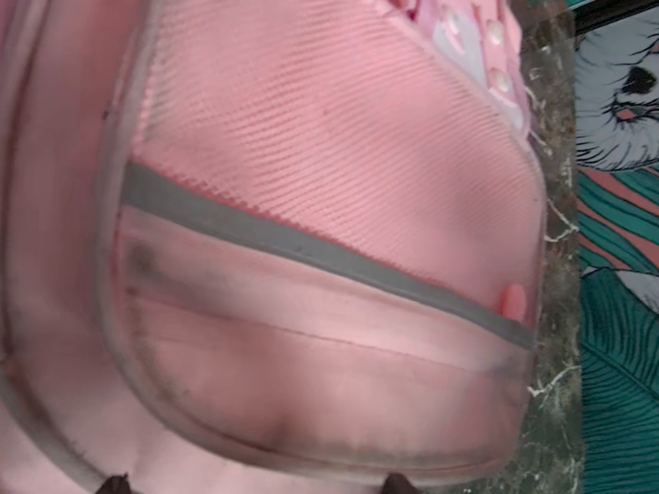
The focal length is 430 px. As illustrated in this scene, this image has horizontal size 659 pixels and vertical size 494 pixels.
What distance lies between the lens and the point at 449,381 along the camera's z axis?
0.553 feet

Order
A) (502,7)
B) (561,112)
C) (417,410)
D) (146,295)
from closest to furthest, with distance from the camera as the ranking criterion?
(146,295)
(417,410)
(502,7)
(561,112)

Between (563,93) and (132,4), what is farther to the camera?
(563,93)

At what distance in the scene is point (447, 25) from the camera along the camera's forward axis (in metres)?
0.215

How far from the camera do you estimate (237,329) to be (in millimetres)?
106

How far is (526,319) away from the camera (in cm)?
22.6

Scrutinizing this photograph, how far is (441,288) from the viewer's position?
17.1cm

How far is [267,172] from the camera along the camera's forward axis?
115 mm

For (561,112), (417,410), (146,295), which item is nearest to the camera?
(146,295)

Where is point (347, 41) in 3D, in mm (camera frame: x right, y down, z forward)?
(4, -61, 140)

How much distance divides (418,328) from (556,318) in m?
0.505

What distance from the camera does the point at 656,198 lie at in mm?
699

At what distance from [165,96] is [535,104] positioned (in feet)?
1.857

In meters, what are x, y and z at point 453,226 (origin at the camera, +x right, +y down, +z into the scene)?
(0.047, -0.007, 0.184)

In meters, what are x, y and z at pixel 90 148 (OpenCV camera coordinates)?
(-0.057, -0.022, 0.093)

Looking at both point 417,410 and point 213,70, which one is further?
point 417,410

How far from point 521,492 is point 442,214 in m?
0.433

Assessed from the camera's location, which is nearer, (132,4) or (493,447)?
(132,4)

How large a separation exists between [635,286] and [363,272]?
0.701 meters

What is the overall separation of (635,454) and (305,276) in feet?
2.451

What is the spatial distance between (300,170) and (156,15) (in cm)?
5.1

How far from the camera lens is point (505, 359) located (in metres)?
0.206

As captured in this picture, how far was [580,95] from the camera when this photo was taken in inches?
30.47
